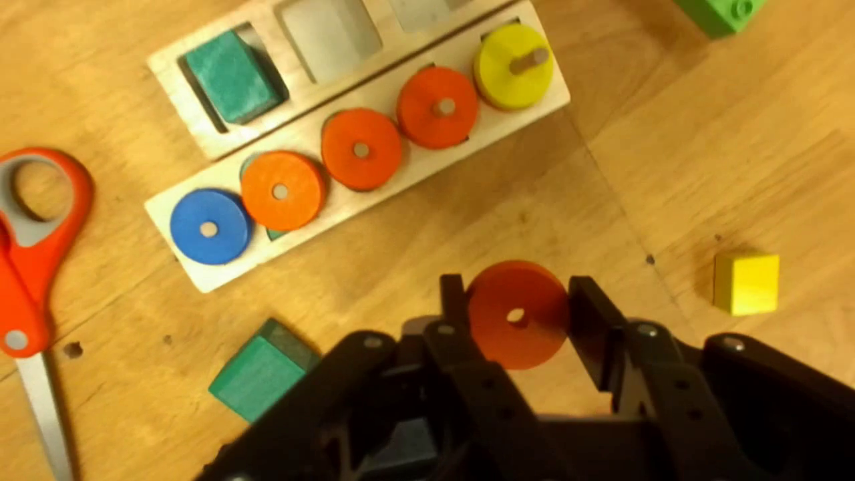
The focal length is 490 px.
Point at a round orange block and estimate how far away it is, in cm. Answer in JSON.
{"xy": [491, 334], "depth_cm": 16.4}
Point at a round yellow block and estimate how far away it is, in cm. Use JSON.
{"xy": [501, 77], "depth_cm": 22.3}
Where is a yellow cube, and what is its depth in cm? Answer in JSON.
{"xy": [753, 283], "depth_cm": 26.9}
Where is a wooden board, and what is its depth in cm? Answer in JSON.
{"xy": [214, 272], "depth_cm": 24.4}
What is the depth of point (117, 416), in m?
0.266
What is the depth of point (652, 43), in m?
0.256
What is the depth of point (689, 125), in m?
0.266
